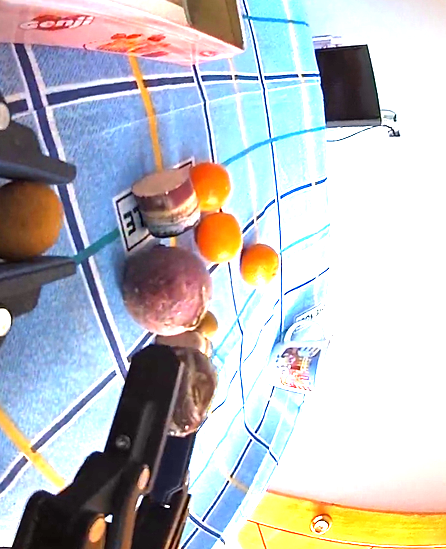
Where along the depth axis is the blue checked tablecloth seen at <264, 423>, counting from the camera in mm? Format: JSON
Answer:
{"estimate_mm": 499}
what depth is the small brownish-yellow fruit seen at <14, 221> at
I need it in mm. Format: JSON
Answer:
{"estimate_mm": 87}
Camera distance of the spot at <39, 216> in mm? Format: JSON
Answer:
{"estimate_mm": 92}
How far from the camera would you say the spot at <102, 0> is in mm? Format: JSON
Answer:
{"estimate_mm": 87}
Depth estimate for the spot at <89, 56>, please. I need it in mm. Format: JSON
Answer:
{"estimate_mm": 139}
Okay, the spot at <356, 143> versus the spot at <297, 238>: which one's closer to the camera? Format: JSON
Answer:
{"estimate": "spot at <297, 238>"}
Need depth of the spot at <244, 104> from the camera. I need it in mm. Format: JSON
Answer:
{"estimate_mm": 326}
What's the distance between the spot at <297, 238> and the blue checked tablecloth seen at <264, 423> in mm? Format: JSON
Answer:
{"estimate_mm": 288}
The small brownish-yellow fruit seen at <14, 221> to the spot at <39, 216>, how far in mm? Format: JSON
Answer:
{"estimate_mm": 8}
